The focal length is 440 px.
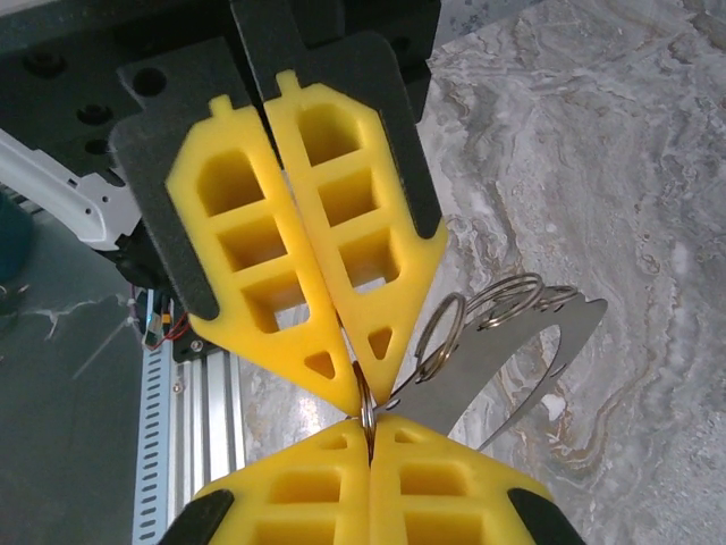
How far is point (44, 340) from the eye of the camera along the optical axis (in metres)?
0.61

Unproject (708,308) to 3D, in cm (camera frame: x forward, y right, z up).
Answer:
(37.1, 29.1, -3.0)

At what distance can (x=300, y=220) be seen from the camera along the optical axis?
8.2 cm

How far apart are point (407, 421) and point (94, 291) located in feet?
2.20

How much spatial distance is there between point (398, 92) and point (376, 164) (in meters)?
0.01

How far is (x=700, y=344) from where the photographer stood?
0.36 m

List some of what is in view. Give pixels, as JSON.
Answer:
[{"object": "keyring", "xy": [365, 405]}]

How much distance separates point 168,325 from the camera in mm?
547

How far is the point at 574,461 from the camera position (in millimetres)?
349

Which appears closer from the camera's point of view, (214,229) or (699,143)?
(214,229)

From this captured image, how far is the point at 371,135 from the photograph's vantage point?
81 millimetres

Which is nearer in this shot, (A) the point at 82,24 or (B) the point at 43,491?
(A) the point at 82,24

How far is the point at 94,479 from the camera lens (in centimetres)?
48.1

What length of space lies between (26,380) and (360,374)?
26.97 inches

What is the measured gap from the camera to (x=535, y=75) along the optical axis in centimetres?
56.2

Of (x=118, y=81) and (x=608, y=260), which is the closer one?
(x=118, y=81)

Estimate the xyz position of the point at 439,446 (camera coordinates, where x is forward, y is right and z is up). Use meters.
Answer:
(0.077, 0.013, -0.030)

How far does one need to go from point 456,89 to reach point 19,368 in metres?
0.71
